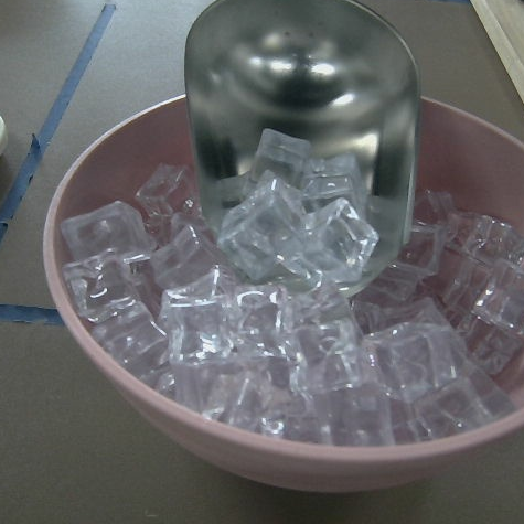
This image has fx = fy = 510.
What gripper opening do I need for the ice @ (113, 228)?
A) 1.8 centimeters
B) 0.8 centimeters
A)
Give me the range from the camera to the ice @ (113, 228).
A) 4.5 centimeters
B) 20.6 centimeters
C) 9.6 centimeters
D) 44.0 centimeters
B)
